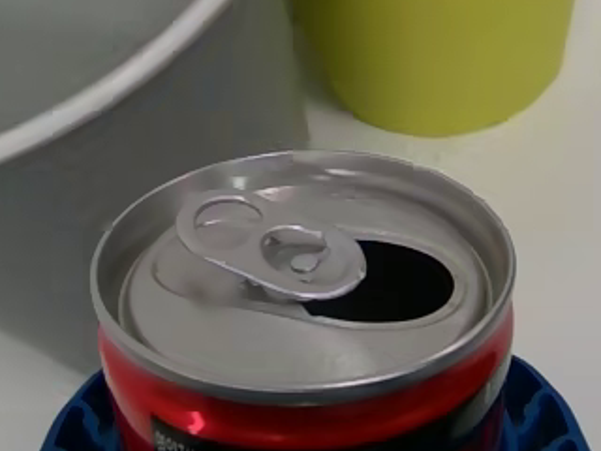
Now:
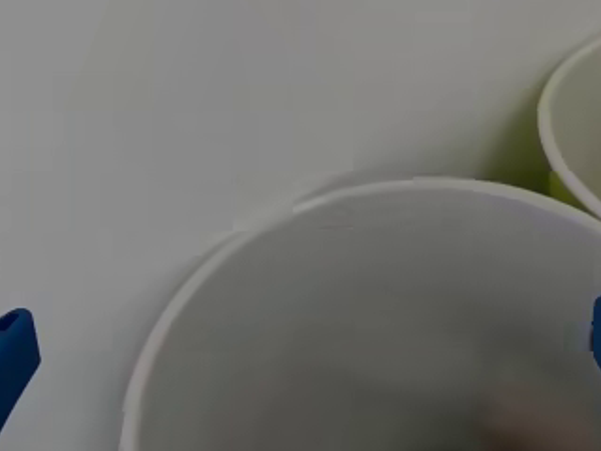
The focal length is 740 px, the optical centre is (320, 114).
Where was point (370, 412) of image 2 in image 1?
[63, 50]
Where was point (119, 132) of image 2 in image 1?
out of view
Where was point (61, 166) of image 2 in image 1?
out of view
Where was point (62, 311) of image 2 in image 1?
out of view
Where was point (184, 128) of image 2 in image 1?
out of view
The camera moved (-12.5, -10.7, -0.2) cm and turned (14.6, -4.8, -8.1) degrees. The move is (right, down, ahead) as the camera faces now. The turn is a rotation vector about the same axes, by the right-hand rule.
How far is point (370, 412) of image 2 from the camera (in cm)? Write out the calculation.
Same point in image 1: (63, 50)
Lens distortion: small
With the camera's turn undone = (63, 50) rotated by (-14.6, 4.8, 8.1) degrees = (128, 208)
Shift in x = 128 - 370 = -242 px
Pixels from centre = 128 - 320 = -192 px
Depth = (focal length * move right - pixels from centre * move ahead) / shift = (740 * (-12.5) - (-192) * (-0.2)) / (-242) = (-9250 - 38.4) / (-242) = -9288.4 / (-242) = 38.4 cm
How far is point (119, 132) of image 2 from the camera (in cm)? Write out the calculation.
Same point in image 1: out of view, so can't triangulate
Depth by eye ~ 26.7 cm
